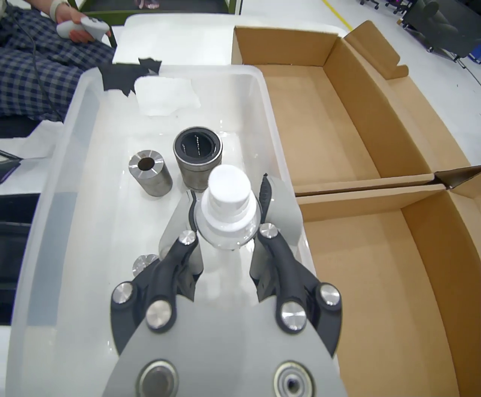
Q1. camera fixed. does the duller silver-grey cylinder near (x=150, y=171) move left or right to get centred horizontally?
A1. right

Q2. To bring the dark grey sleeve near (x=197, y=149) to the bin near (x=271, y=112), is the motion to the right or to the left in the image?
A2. right

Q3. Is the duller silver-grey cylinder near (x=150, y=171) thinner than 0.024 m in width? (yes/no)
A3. no

